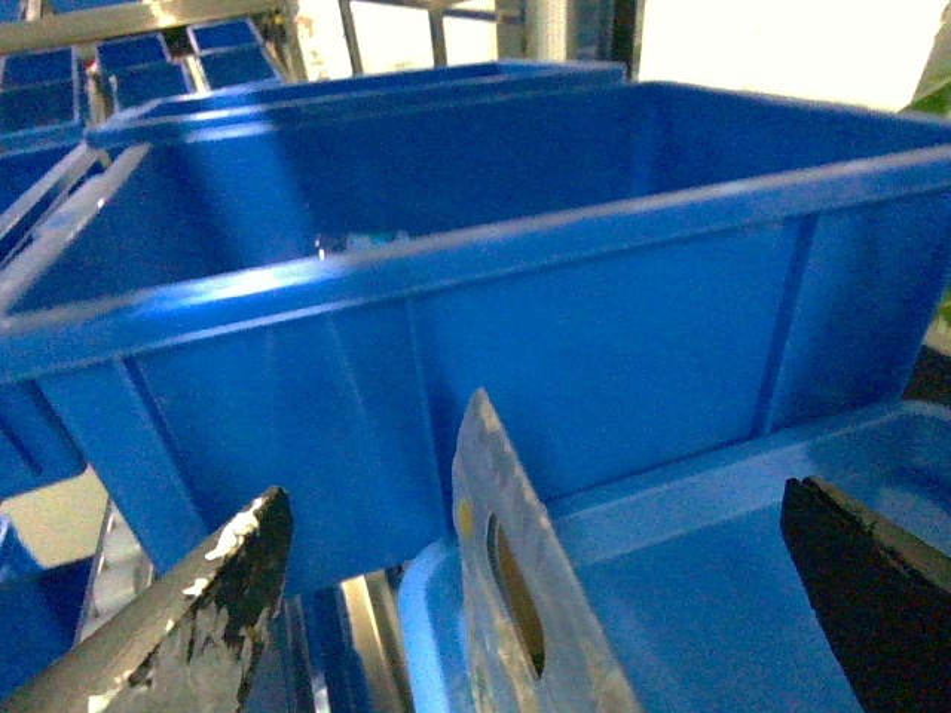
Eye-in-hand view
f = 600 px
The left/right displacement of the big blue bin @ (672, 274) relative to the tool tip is 73mm right.
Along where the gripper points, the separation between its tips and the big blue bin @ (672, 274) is 173mm.
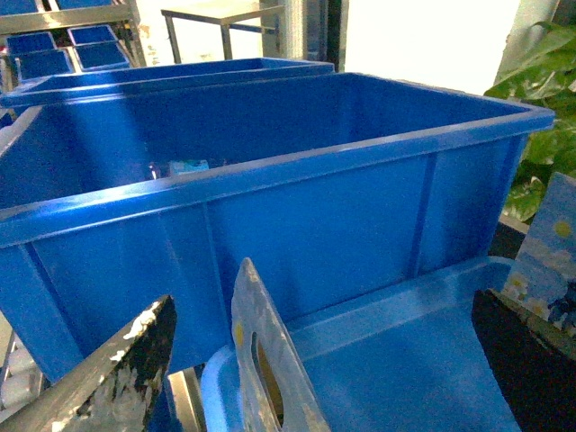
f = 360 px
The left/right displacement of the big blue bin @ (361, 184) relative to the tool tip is 42mm right.
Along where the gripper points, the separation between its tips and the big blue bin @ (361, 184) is 182mm.
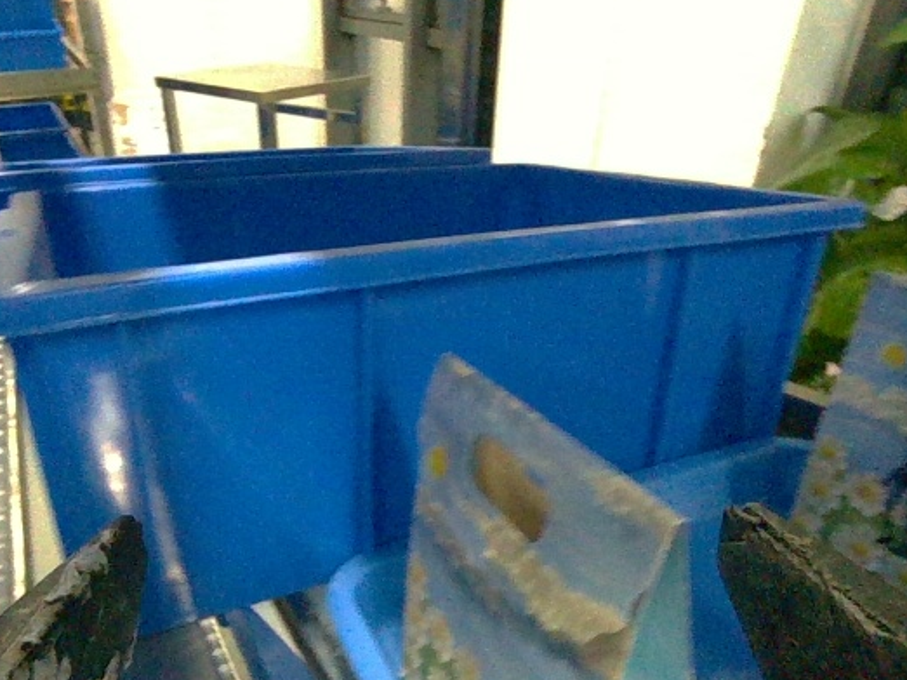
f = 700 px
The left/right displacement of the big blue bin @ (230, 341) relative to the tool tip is 68mm left.
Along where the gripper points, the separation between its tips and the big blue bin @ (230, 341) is 175mm.
